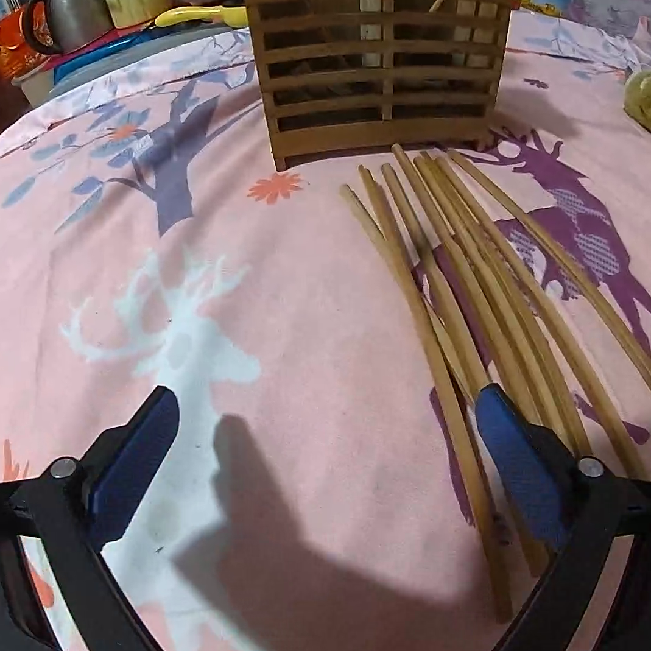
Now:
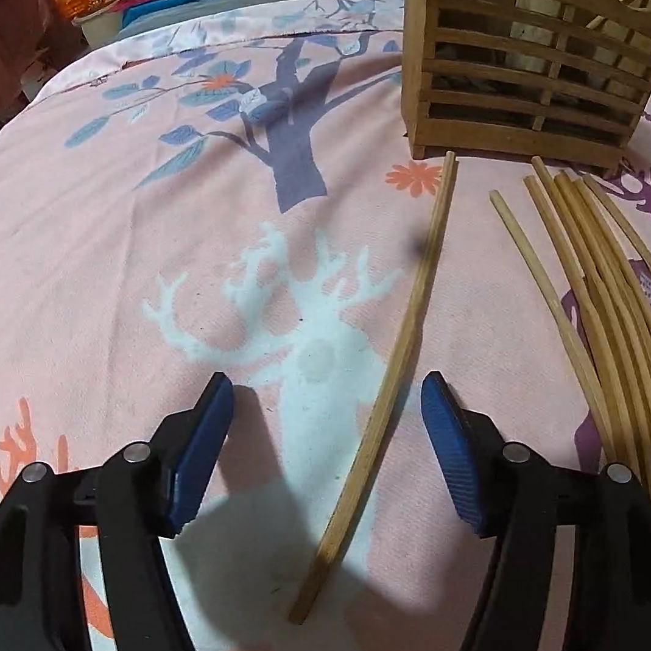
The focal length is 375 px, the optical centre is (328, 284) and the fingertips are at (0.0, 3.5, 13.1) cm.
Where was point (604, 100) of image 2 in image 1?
[452, 74]
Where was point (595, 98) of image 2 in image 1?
[441, 75]
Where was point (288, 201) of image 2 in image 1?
[165, 227]
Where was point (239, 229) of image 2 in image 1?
[129, 256]
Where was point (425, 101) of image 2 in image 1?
[272, 118]
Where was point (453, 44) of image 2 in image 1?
[284, 62]
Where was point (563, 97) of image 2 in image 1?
[407, 83]
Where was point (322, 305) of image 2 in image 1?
[186, 305]
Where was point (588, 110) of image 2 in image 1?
[440, 89]
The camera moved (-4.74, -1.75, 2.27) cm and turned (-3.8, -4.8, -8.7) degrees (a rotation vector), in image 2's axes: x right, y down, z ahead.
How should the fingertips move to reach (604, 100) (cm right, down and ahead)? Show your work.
In image 1: (452, 74)
Lens distortion: too large to triangulate
Depth by eye ≈ 14.5 cm
Right of the camera ≈ 15.1 cm
Down from the camera ≈ -10.1 cm
From the fingertips = (right, down, depth) - fingertips = (15.1, -10.1, 14.5) - (0.0, 3.5, 13.1) = (15.1, -13.6, 1.4) cm
Between the fingers? no
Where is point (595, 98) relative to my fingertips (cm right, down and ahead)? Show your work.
In image 1: (441, 75)
Lens distortion: too large to triangulate
Depth by eye ≈ 14.5 cm
Right of the camera ≈ 14.4 cm
Down from the camera ≈ -10.0 cm
From the fingertips = (right, down, depth) - fingertips = (14.4, -10.0, 14.5) - (0.0, 3.5, 13.1) = (14.4, -13.5, 1.4) cm
Between the fingers? no
